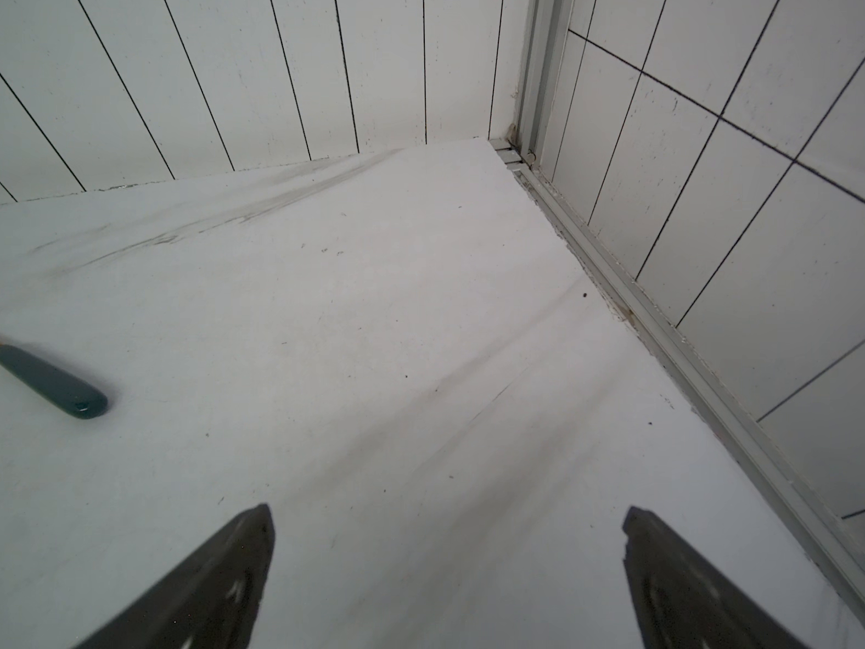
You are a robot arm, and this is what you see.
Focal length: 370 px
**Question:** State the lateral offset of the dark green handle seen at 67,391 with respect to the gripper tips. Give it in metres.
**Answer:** Approximately 0.20 m to the left.

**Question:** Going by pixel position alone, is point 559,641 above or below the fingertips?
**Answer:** Point 559,641 appears below the fingertips in the image.

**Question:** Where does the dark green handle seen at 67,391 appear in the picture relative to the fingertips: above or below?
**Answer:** In the picture, the dark green handle seen at 67,391 is above the fingertips.

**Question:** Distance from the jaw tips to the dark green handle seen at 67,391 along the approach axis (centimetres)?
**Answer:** Around 9 cm to go.

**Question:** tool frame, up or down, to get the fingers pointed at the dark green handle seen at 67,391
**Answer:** It's down in the gripper's frame.

